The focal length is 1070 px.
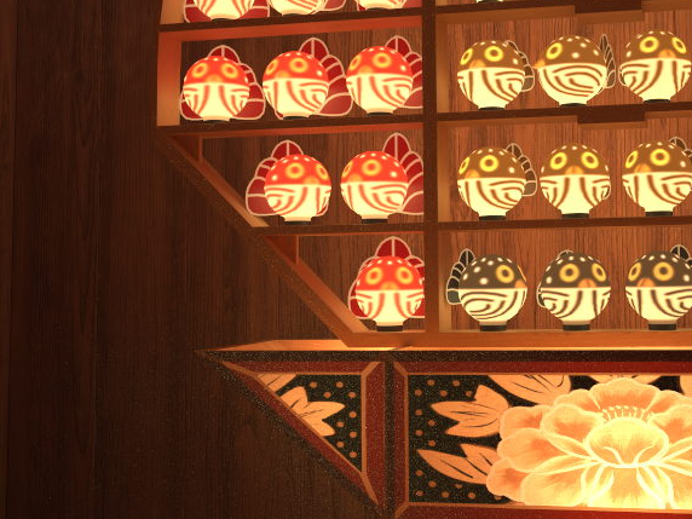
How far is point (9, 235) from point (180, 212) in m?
0.52

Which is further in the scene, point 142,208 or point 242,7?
point 142,208

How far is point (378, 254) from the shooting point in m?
2.30

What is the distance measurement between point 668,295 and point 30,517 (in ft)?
6.50

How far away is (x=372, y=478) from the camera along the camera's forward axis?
204cm

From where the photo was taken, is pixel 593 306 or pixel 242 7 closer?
pixel 593 306

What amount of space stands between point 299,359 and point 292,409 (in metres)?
0.09

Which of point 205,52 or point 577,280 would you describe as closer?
point 577,280

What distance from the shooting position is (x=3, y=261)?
315 cm

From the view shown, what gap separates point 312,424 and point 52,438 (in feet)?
4.27

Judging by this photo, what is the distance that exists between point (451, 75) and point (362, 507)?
114 cm

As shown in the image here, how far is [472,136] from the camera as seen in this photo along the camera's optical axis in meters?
2.75

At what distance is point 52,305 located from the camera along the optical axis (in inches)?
124

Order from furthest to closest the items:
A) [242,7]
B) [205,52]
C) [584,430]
[205,52] → [242,7] → [584,430]

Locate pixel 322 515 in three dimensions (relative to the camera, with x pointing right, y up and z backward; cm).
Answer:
(-6, -66, -287)

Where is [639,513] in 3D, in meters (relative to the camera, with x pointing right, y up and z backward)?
(0.52, -0.45, -1.88)

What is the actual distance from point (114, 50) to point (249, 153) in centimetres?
51

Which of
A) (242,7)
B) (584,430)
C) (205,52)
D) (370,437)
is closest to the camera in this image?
(584,430)

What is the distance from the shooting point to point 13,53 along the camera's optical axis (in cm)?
318

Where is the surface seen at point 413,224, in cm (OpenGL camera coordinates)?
(13, 7, -215)

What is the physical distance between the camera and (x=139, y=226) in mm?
3060

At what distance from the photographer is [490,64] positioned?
2091 mm

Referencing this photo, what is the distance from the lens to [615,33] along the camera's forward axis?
8.62 ft
